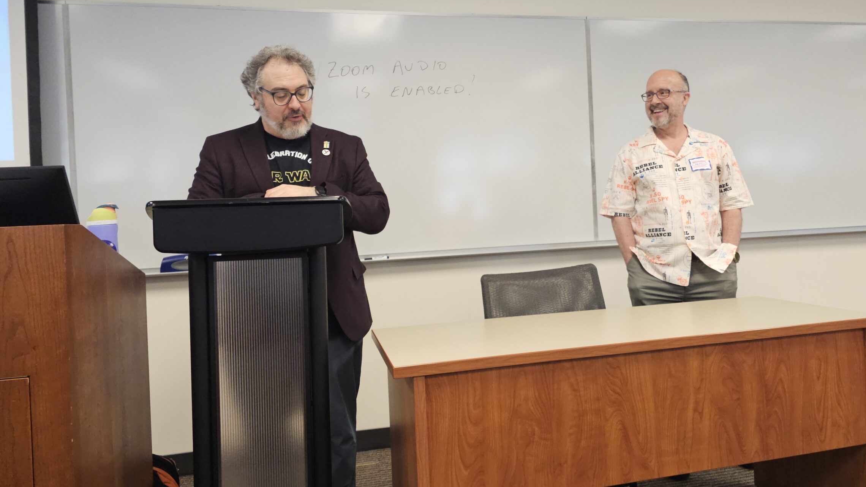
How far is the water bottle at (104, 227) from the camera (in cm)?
163.8
